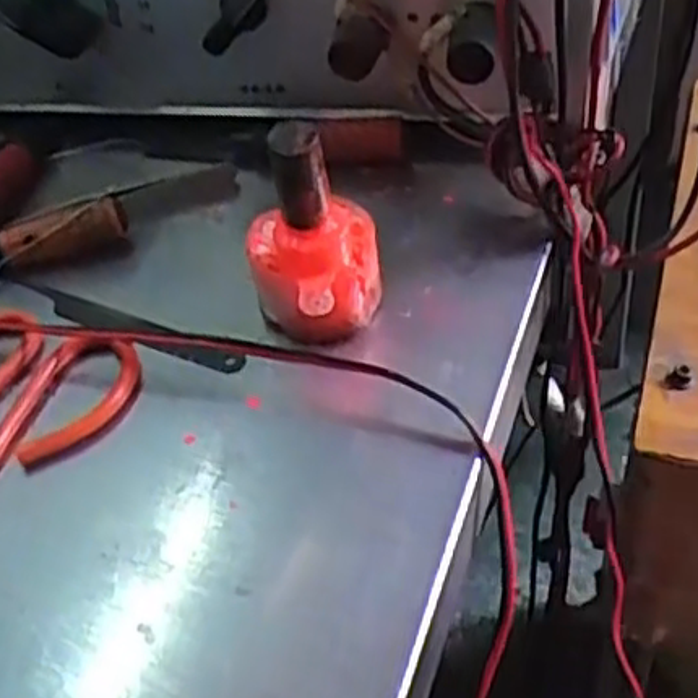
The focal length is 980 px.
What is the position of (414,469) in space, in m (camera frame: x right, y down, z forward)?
(0.022, 0.040, 0.327)

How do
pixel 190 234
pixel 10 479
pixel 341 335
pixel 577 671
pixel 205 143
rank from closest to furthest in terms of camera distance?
pixel 10 479 < pixel 341 335 < pixel 190 234 < pixel 205 143 < pixel 577 671

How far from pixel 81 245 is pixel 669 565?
0.33m

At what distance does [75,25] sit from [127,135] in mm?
55

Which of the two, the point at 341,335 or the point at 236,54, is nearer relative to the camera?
the point at 341,335

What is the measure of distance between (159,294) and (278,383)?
0.09 m

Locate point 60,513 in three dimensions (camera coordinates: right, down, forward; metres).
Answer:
(-0.096, 0.055, 0.326)

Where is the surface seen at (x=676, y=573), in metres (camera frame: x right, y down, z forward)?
(0.169, 0.116, 0.504)

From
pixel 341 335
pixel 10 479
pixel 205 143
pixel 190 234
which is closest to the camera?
pixel 10 479

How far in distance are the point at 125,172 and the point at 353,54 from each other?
140 millimetres

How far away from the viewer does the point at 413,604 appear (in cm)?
28.3

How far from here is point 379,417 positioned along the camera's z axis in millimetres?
344

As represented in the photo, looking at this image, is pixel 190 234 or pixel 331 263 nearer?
pixel 331 263

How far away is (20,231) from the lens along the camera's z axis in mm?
419

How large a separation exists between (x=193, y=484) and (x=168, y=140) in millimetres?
219

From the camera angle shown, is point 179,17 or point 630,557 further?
point 630,557

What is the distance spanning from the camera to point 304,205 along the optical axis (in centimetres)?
33.0

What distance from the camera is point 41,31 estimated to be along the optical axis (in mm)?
469

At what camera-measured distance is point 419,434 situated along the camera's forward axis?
0.34m

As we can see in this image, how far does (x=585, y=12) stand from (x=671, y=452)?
203 mm

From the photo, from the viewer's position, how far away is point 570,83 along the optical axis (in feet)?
1.33

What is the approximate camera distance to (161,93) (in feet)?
1.58

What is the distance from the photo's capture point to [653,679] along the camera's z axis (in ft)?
1.92
